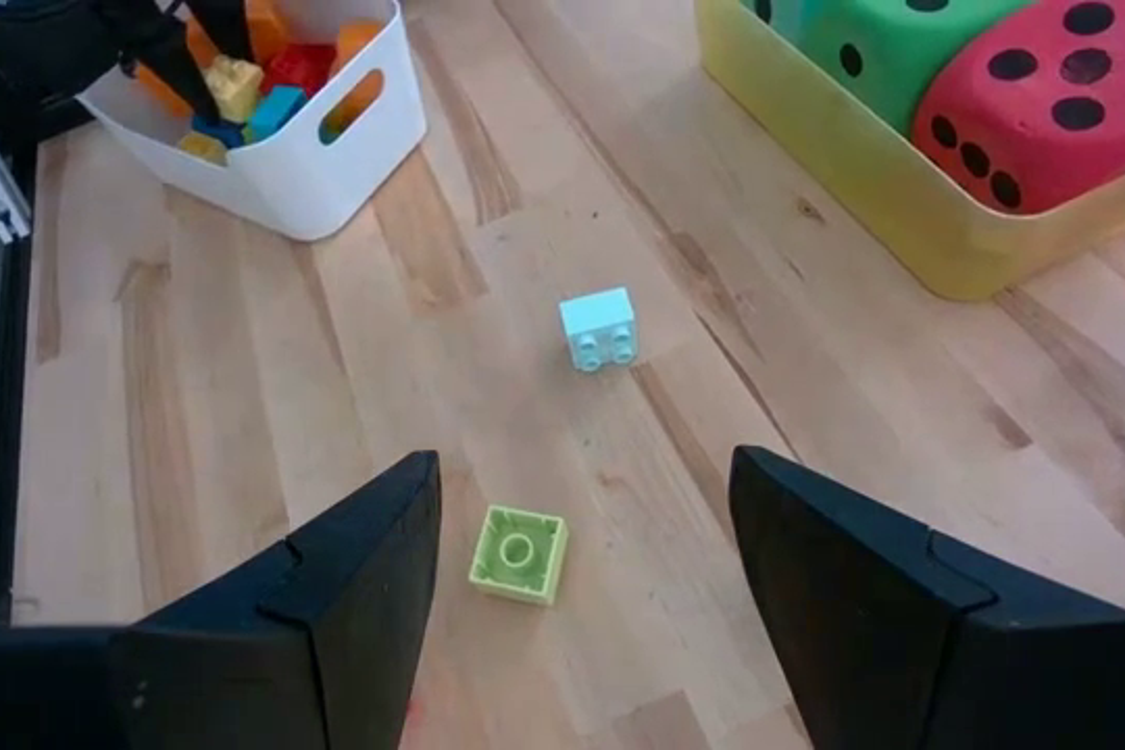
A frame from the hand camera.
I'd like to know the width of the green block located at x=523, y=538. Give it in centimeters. roughly 3.5 cm
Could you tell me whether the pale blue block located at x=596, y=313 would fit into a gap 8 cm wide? yes
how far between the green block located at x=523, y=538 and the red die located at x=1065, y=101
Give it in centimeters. roughly 26.9 cm
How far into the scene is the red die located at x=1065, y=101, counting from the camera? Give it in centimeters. roughly 25.7 cm
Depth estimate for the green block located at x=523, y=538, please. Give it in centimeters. roughly 27.3 cm
